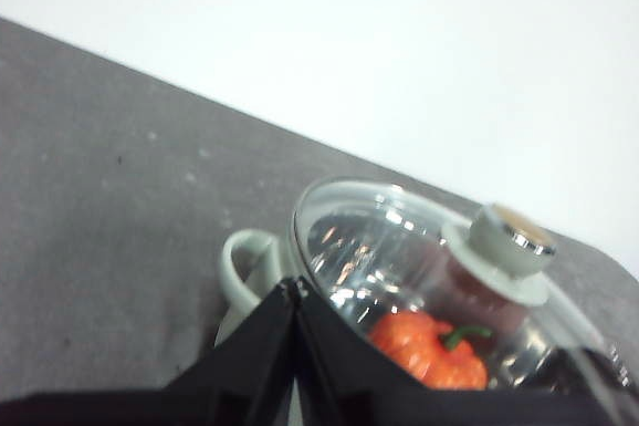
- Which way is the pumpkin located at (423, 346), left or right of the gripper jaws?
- right
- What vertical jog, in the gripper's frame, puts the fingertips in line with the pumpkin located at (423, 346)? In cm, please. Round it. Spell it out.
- thirteen centimetres down
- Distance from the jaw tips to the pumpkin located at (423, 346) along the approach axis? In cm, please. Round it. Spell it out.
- sixteen centimetres
